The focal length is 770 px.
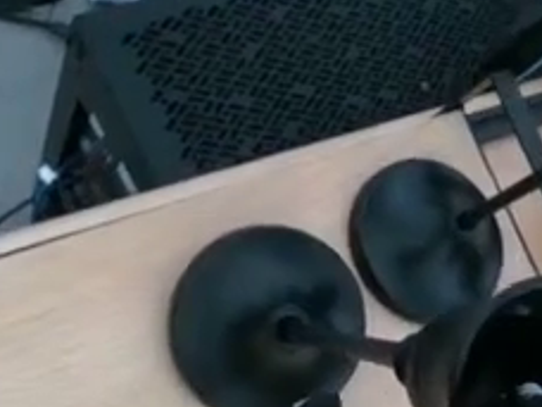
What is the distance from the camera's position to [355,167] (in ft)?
1.021

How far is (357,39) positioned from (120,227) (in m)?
0.656

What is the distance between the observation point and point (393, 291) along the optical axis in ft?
0.952

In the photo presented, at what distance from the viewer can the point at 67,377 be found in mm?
247

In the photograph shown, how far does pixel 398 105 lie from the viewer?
87.0 cm

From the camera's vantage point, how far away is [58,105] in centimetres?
92.1

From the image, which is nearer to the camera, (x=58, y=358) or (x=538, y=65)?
(x=58, y=358)

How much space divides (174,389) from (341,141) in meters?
0.123

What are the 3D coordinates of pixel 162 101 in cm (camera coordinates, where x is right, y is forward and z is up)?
(-10.2, 76.9, 9.6)

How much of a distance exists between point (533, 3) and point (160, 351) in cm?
89.1

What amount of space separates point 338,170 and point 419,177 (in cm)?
3.3

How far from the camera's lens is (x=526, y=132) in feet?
1.000

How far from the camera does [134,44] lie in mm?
779

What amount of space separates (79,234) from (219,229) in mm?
49

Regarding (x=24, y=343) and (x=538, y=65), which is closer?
(x=24, y=343)

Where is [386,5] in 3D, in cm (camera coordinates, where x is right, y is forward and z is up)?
(13.6, 90.8, 22.6)

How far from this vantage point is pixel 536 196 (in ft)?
1.126

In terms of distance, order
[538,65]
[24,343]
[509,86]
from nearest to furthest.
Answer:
[24,343] → [509,86] → [538,65]

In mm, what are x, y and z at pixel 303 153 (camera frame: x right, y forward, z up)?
(14, 312, 19)

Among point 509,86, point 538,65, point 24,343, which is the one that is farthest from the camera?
point 538,65

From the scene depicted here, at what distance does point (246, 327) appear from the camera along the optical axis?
0.259 m

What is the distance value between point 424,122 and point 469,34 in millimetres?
656

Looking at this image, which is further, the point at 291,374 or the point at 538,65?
the point at 538,65
